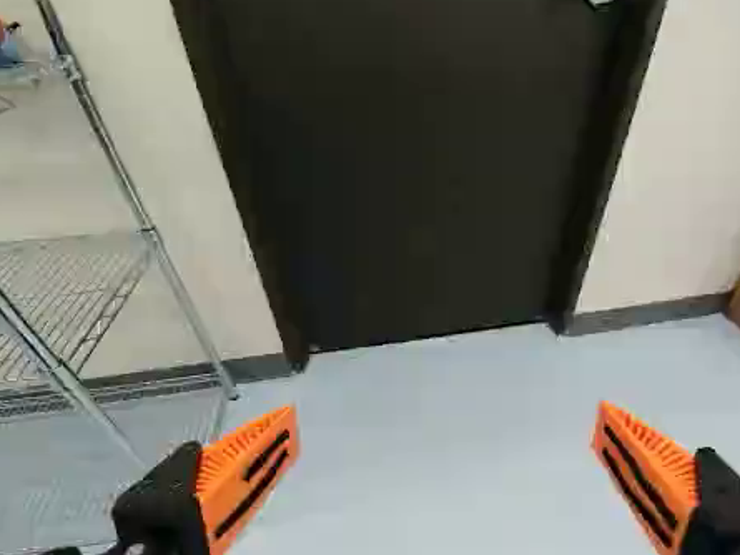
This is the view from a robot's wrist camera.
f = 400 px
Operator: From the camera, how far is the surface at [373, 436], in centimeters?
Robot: 111.6 centimeters.
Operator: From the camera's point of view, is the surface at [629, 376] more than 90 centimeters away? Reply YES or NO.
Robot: YES.
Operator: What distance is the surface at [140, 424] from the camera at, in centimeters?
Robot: 125.1 centimeters.
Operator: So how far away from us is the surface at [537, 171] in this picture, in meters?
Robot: 1.138 meters.
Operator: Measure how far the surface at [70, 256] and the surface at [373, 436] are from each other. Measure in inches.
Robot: 35.7 inches.
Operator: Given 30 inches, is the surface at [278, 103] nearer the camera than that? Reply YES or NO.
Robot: NO.
